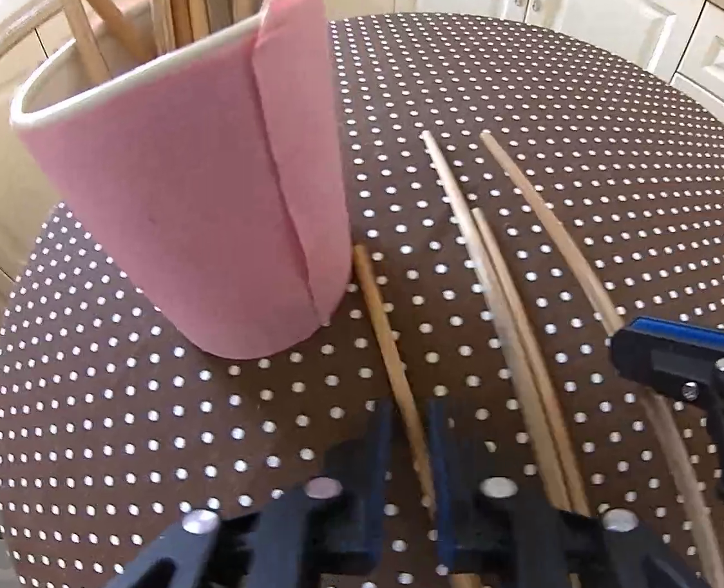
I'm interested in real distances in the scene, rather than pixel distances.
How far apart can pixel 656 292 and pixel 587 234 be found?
0.040 metres

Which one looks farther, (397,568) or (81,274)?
(81,274)

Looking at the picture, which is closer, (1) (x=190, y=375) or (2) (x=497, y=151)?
(1) (x=190, y=375)

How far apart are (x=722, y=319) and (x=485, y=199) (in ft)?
0.417

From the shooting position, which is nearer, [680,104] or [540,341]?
[540,341]

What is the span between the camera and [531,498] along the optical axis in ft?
0.217

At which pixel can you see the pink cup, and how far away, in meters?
(190,190), 0.076 meters

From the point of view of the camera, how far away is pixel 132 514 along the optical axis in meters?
0.105

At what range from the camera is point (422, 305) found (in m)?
0.138

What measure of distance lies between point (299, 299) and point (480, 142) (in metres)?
0.126

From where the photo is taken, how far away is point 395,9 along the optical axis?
972 millimetres

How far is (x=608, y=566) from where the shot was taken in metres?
0.046

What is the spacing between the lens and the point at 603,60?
24.9cm

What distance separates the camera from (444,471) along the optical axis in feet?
0.267

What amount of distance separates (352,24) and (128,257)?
28.3cm

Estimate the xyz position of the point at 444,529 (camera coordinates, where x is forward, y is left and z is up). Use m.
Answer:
(0.066, -0.015, -0.045)

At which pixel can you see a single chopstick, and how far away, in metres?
(399, 378), 0.122 metres

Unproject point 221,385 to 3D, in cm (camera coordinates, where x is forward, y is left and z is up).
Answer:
(12.7, 4.8, -3.0)

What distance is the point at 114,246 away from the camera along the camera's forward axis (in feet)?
0.292
